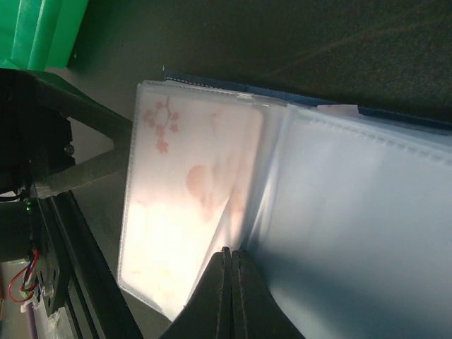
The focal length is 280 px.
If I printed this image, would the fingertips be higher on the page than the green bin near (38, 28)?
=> No.
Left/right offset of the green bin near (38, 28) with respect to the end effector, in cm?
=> About 14.4 cm left, I think.
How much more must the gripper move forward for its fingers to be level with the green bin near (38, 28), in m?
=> 0.156 m.
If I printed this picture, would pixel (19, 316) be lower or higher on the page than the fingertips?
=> Pixel (19, 316) is lower in the picture.
